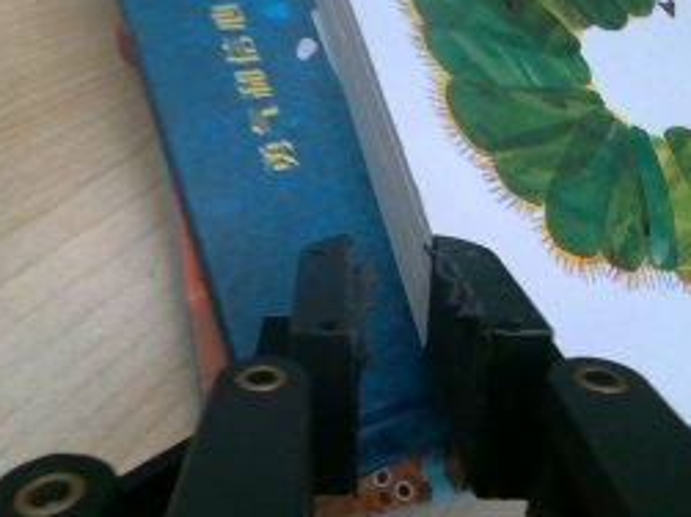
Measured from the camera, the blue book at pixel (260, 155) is 0.128 m away.
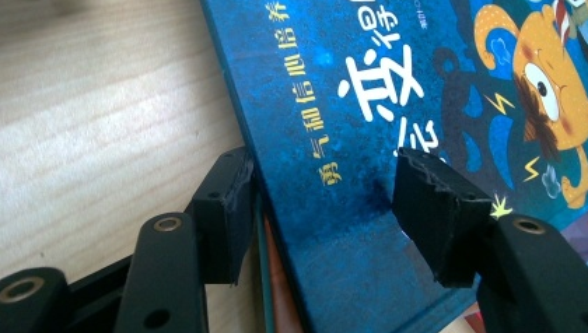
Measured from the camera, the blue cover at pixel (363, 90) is 0.109 m away.
